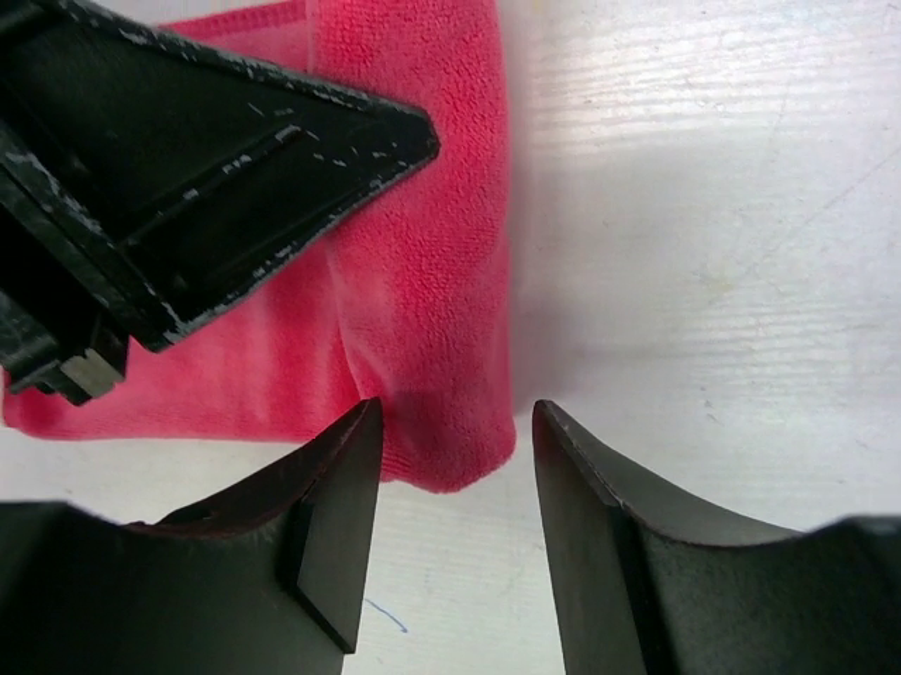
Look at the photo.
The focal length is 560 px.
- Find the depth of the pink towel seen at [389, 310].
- 15.4 centimetres
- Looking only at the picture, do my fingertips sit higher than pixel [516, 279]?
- no
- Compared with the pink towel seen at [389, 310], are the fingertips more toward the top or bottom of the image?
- bottom
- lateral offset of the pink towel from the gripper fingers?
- left: 1.9 centimetres
